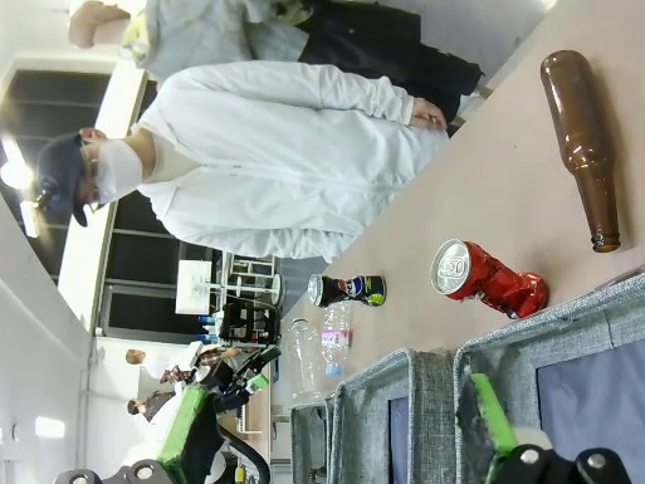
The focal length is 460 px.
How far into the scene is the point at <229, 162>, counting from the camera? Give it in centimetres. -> ~96.4 cm
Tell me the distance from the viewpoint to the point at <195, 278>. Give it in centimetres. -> ~560.2 cm
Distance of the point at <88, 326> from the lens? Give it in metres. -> ~5.256 m
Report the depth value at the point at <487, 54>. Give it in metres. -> ~1.878 m
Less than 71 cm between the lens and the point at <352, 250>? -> no
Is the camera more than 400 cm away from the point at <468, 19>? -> no
